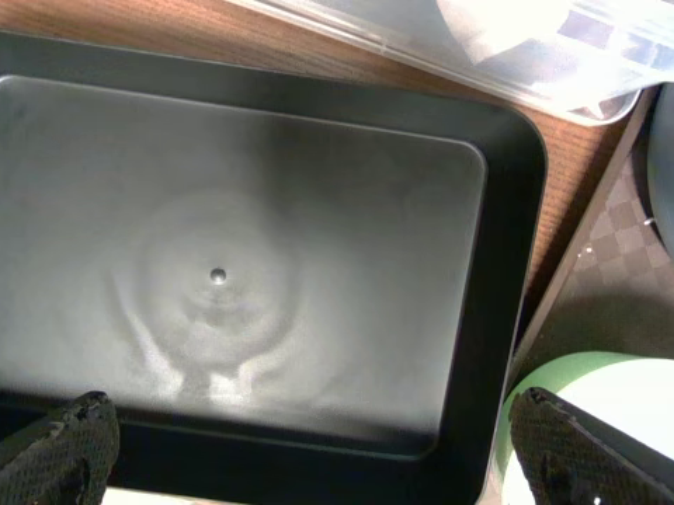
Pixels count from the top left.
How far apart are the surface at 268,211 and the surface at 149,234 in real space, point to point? 6.1 cm
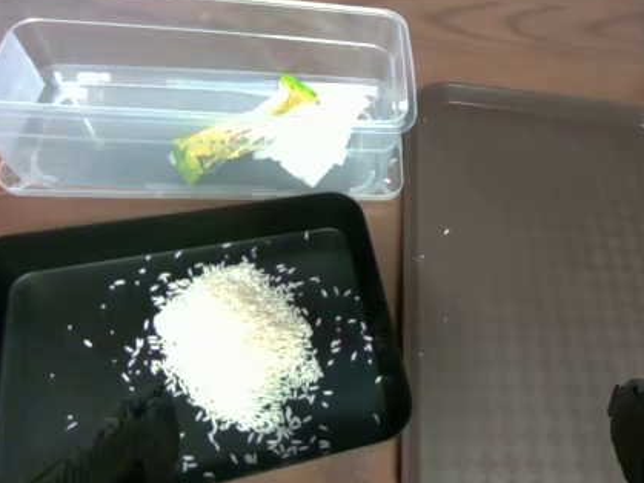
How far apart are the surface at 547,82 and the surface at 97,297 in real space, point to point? 47.4 cm
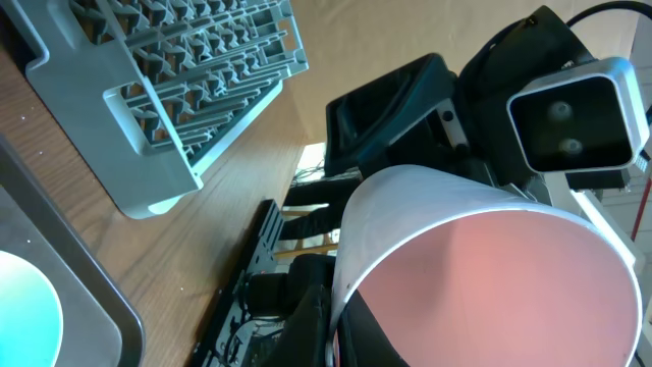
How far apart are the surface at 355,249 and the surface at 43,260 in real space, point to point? 29.9 cm
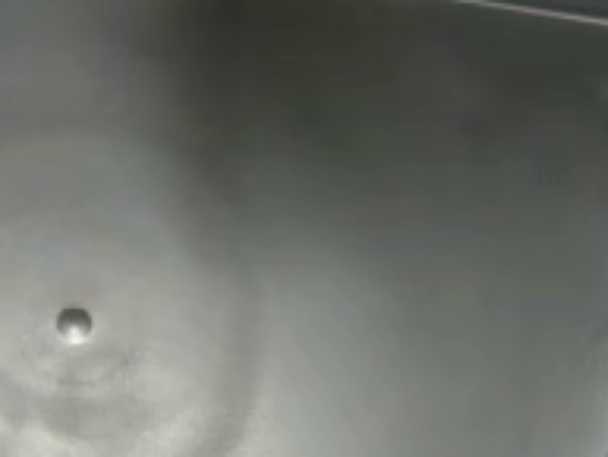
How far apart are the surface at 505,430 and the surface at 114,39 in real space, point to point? 12.3 cm
